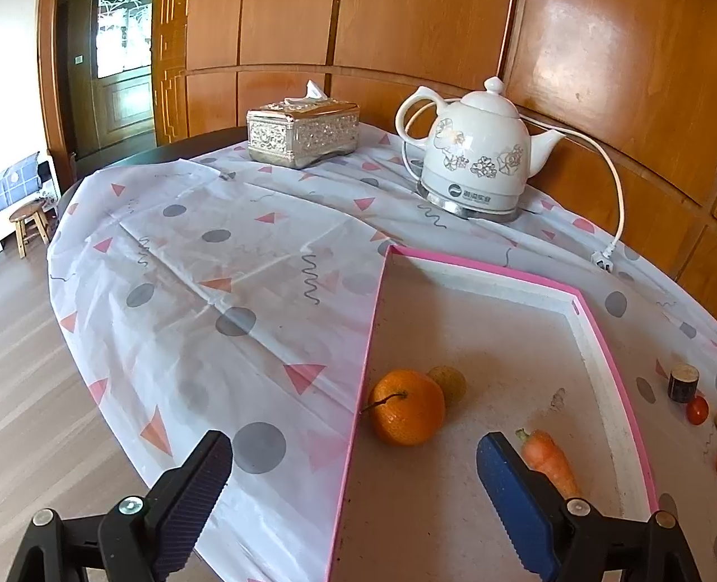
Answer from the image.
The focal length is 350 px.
(1) how far behind the surface at (228, 380), depth-wise, is the surface at (206, 62)?
Solution: Just about 27.6 inches.
(2) Distance of the surface at (489, 86) from the lens?
Solution: The depth is 15.0 inches.
(3) Is it the surface at (421, 522) or the surface at (313, 87) that's closer to the camera?
Solution: The surface at (421, 522), I think.
